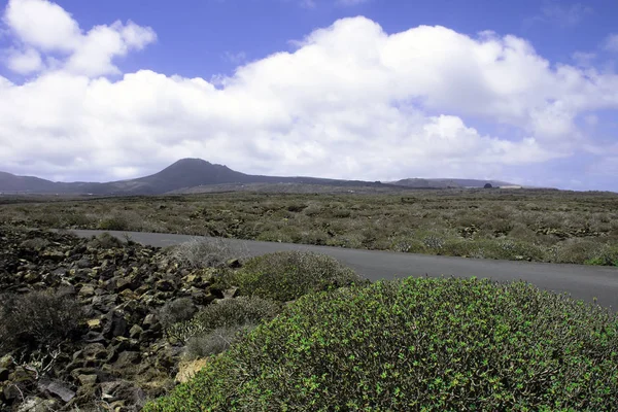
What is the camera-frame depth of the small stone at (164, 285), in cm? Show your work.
Edges: (155, 285), (174, 285)
Physical span parallel to the image plane ≈ 38.6 cm
Span in the image = 174 - 155 = 19 px
Focal length ≈ 420 px
Distance = focal length × physical span / span in the image = 420 × 38.6 / 19 = 853.3 cm
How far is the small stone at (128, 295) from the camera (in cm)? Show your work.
Edges: (119, 296), (137, 296)
Physical span parallel to the image plane ≈ 35.8 cm
Span in the image = 137 - 119 = 18 px
Distance = focal length × physical span / span in the image = 420 × 35.8 / 18 = 835.3 cm
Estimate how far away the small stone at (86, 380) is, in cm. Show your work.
Edges: (77, 378), (97, 378)
Physical span parallel to the image plane ≈ 24.2 cm
Span in the image = 97 - 77 = 20 px
Distance = focal length × physical span / span in the image = 420 × 24.2 / 20 = 508.2 cm
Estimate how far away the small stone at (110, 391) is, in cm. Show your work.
Edges: (101, 384), (120, 384)
Physical span parallel to the image plane ≈ 21.9 cm
Span in the image = 120 - 101 = 19 px
Distance = focal length × physical span / span in the image = 420 × 21.9 / 19 = 484.1 cm
